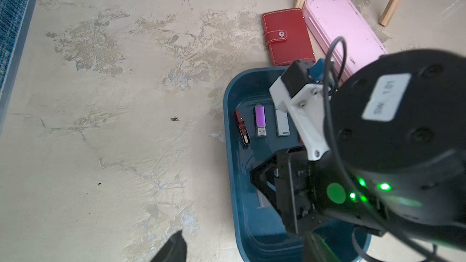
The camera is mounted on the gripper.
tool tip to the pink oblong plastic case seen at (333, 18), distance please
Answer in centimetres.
It's 38.4 centimetres.

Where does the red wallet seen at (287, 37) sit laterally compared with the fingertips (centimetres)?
Maybe 6.8 centimetres to the right.

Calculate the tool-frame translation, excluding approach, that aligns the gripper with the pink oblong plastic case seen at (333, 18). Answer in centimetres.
The gripper should go 15.1 centimetres to the right and 8.8 centimetres up.

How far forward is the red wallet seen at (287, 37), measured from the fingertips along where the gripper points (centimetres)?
I'd say 32.6 centimetres.

